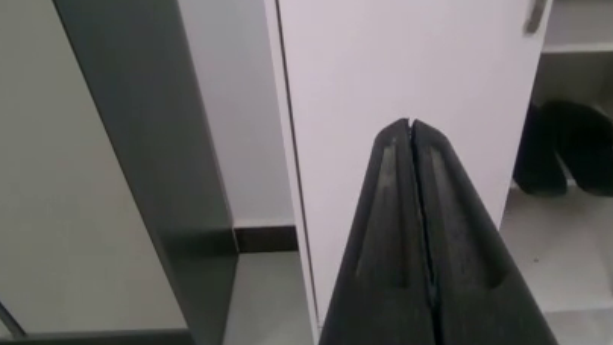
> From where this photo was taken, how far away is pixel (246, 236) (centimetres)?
Around 96 centimetres
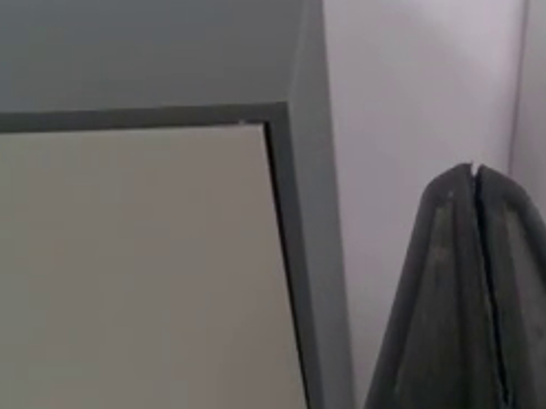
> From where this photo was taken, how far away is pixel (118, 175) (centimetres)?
Around 37 centimetres
